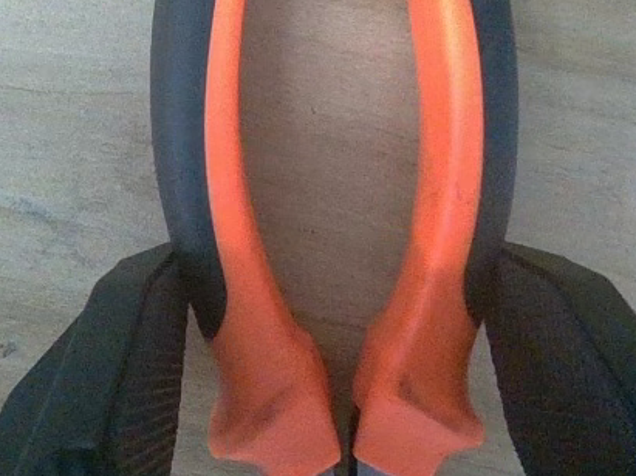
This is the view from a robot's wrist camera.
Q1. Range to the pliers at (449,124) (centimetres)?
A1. roughly 8.7 centimeters

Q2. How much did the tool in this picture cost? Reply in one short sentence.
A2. The photo doesn't show what it cost, so I can't tell.

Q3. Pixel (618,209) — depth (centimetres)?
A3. roughly 11.2 centimeters

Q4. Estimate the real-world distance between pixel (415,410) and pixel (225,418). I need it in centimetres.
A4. roughly 2.7 centimeters

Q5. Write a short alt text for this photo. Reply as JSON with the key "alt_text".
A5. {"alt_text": "Orange and black pliers on a pale wood-grain surface, between two dark gripper fingers"}

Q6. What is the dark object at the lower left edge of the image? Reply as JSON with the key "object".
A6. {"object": "gripper finger"}

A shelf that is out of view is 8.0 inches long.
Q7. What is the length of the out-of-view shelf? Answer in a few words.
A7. 8.0 inches

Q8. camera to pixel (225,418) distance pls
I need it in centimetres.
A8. roughly 9.0 centimeters

